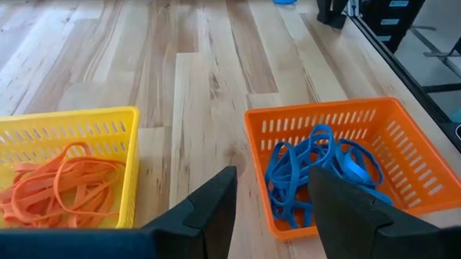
If you stood in front of the camera looking at it, would the yellow basket seen at (37, 134) be on your left? Format: JSON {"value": "no"}
If the orange scrap seen at (77, 178) were nudged toward the picture's centre line, which way would it travel, right or left? Format: JSON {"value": "right"}
Which way should the camera pan to bring the orange basket seen at (372, 121) to the centre of the view, left or right? Format: JSON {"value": "right"}
Gripper yanks the orange scrap seen at (77, 178) sideways, camera view: which way does it go, right or left? Format: JSON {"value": "right"}
If this photo were rotated 180 degrees, would the orange basket seen at (372, 121) end up right of centre? Format: JSON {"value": "no"}
Moving the yellow basket seen at (37, 134) which way, left or right, would make it less off-centre in the picture? Format: JSON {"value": "right"}
